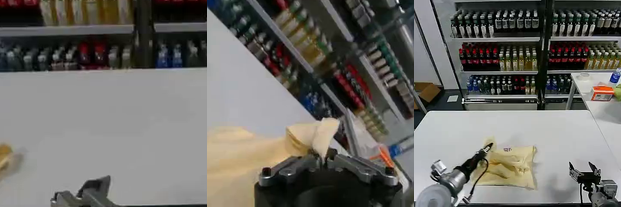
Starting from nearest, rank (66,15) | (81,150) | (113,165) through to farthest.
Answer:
(113,165)
(81,150)
(66,15)

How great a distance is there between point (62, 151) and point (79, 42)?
124.9 centimetres

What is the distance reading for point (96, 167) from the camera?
1.170 ft

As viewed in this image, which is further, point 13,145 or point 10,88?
point 10,88

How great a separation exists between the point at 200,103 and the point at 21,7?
116.1 cm

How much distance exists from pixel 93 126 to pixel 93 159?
0.084 metres

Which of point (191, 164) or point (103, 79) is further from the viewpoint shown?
point (103, 79)

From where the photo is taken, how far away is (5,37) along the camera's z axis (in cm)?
169.6

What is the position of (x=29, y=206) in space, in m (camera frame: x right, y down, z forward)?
(-0.080, 0.114, 0.313)

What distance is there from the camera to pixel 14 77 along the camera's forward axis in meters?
0.659

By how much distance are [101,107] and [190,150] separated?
19.2cm

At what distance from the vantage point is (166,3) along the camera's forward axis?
1.271 metres

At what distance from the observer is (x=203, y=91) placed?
20.19 inches

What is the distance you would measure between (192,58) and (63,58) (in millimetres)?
657

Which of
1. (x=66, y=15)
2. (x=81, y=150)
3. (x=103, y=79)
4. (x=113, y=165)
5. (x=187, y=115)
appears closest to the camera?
(x=113, y=165)

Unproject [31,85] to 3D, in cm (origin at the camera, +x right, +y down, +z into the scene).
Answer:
(-14.6, -3.7, 61.6)

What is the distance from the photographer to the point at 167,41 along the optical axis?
59.07 inches

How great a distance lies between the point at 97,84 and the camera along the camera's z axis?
0.586 meters

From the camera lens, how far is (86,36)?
5.106ft

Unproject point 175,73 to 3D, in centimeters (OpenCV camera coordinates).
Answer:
(16.1, -6.8, 59.9)

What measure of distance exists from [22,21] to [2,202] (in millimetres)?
1246

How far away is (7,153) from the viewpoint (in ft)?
1.306

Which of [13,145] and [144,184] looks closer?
[144,184]
